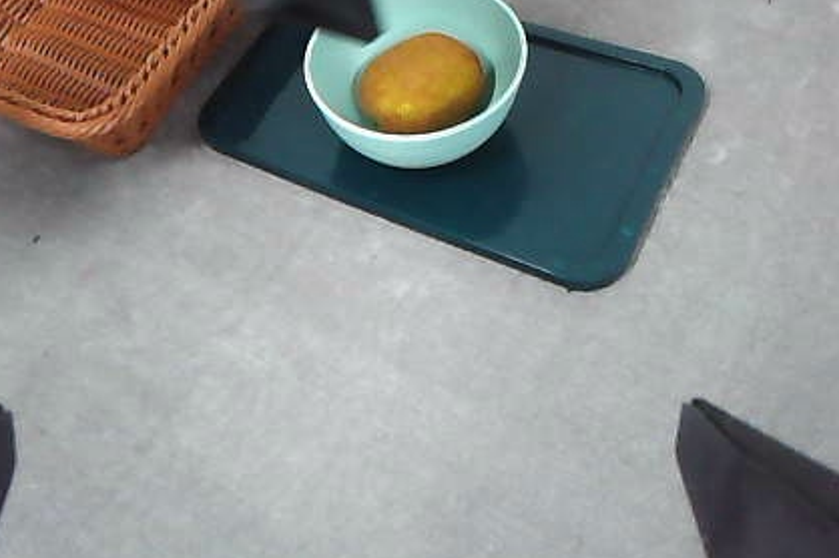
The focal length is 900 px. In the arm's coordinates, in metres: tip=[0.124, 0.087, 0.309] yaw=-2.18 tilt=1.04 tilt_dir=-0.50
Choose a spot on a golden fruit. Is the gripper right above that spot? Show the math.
Golden fruit: pixel (424, 83)
Spot straight below the gripper: below the image
Gap right in the image ≈ 0.001 m
Gap up in the image ≈ 0.303 m
Image right, in the arm's axes = (cos(yaw), sin(yaw)) = (cos(-2.18), sin(-2.18)) = (-0.572, -0.820)
Image up, in the arm's axes = (-sin(yaw), cos(yaw)) = (0.820, -0.572)
Move = gap right × image right + gap up × image up = 0.001 × (-0.572, -0.820) + 0.303 × (0.820, -0.572) = (0.248, -0.174) m
Goal = tip + move = (0.124, 0.087) + (0.248, -0.174) = (0.372, -0.087) m
Length of the move = √(0.248² + (-0.174)²) = 0.303 m
Lined up (within 0.02 m)? 0.303 ≥ 0.02, so no
